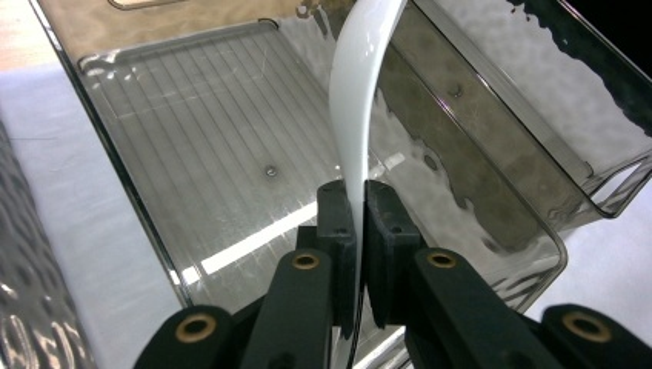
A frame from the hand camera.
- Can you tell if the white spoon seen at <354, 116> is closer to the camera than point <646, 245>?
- yes
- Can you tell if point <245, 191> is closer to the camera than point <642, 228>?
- yes
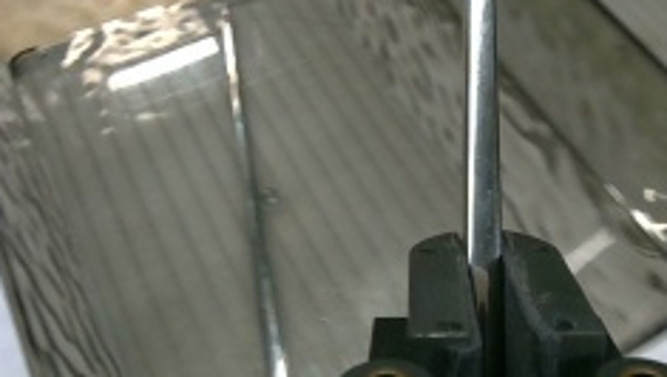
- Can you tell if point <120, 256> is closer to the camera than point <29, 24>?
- yes
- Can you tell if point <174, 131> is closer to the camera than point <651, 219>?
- no
